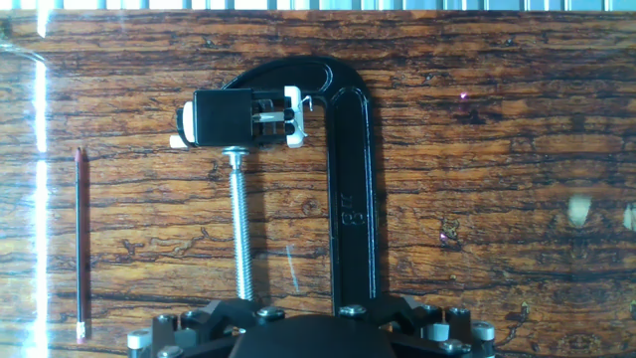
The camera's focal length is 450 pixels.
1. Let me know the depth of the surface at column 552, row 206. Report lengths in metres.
0.429
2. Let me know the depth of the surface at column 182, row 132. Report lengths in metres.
0.361
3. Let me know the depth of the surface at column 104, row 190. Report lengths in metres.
0.419
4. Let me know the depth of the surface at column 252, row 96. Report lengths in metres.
0.347
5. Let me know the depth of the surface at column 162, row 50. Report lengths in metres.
0.421
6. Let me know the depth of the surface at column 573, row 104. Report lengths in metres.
0.430
